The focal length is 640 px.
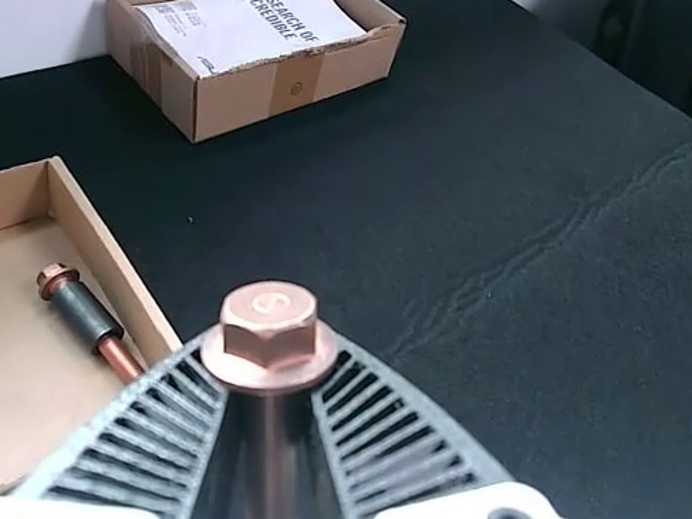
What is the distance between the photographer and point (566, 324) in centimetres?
40.3

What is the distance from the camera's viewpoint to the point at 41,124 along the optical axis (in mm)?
390

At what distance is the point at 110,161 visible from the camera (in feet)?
1.266

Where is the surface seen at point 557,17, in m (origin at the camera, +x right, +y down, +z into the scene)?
(0.277, -0.316, 0.836)

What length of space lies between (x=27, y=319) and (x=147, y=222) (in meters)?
0.089

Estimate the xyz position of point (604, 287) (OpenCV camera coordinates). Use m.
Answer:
(0.170, 0.018, 0.433)

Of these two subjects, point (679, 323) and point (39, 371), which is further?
point (679, 323)

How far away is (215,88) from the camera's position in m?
0.395

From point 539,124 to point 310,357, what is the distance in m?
0.483

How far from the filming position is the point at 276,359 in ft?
0.340

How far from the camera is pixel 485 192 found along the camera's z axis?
0.463 metres

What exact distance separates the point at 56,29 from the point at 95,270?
0.649 feet

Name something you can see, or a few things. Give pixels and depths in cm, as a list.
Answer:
- copper hex-head bolt (267, 330): 10.1 cm

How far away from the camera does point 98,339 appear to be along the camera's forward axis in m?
0.290

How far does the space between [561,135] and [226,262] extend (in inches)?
12.58

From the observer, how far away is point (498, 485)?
82mm

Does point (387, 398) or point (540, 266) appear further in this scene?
point (540, 266)

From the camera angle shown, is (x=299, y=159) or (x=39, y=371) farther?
(x=299, y=159)
